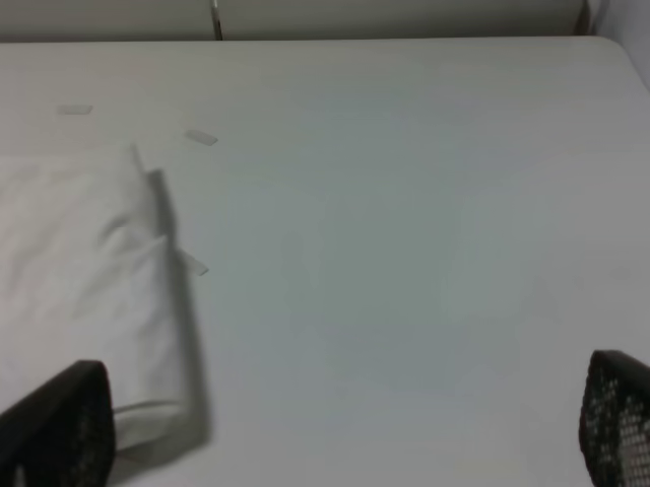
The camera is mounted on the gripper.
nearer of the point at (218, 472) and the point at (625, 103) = point at (218, 472)
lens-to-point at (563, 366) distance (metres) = 0.39
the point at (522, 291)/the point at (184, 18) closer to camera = point at (522, 291)
